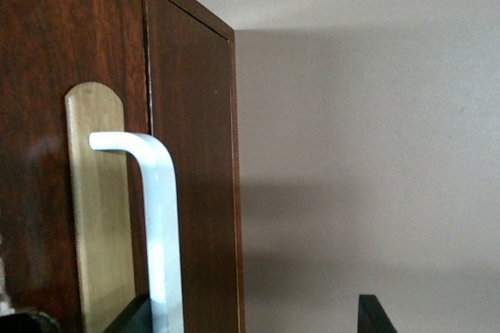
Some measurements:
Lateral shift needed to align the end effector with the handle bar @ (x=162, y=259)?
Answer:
Something like 1.4 in left.
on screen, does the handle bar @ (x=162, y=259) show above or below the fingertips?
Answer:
In the frame, the handle bar @ (x=162, y=259) is above the fingertips.
